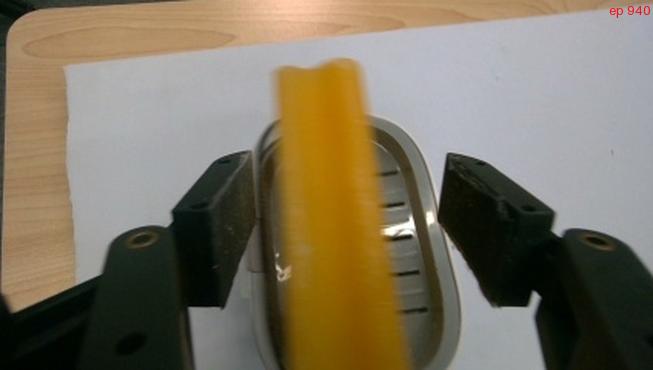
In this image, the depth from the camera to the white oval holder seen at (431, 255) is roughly 5.6 inches.
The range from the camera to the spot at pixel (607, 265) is 2.5 inches.
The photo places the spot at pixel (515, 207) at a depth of 3.0 inches.
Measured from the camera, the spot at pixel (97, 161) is 7.3 inches away.
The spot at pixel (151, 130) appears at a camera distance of 7.7 inches.
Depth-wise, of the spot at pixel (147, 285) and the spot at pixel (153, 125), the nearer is the spot at pixel (147, 285).
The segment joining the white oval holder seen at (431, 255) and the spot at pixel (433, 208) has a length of 0.8 inches.
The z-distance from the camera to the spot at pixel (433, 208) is 5.8 inches.
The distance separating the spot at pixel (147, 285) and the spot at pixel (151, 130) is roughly 6.3 inches.
